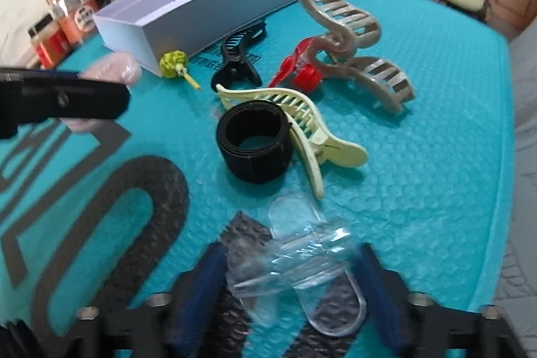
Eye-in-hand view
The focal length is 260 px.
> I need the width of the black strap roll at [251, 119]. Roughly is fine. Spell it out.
Thirty-seven millimetres.
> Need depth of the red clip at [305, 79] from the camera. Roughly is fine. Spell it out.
One hundred sixty-eight millimetres.
